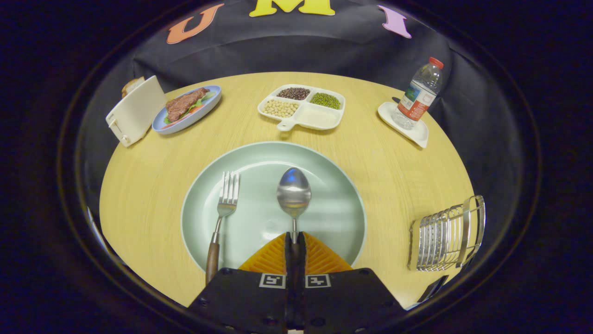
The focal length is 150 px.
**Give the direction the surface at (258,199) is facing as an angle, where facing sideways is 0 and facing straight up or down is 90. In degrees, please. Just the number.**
88

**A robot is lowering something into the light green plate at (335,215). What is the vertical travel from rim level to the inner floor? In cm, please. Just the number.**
2

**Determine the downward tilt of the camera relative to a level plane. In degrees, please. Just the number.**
59

